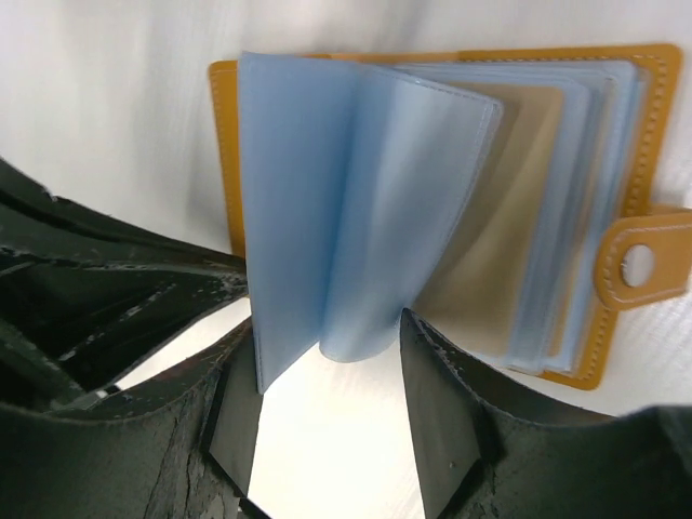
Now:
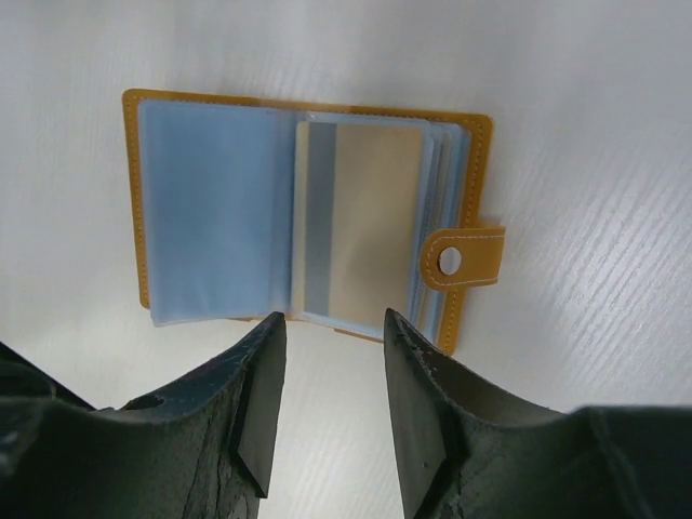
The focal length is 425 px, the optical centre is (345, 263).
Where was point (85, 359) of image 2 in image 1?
hidden
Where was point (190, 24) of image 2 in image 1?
out of view
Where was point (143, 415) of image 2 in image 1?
on the gripper
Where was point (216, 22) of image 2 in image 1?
out of view
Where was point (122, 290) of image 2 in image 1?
hidden
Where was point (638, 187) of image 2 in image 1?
out of view
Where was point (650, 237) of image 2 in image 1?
out of view
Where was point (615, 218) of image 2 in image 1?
out of view
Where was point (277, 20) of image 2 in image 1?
out of view
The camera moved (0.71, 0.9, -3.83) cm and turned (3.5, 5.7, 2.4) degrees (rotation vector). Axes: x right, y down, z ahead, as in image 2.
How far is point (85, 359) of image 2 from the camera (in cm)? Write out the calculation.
In image 1: hidden, so can't triangulate
Depth by eye: about 29.7 cm
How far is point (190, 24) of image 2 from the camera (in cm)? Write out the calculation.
In image 1: out of view, so can't triangulate
Depth by eye: about 20.1 cm
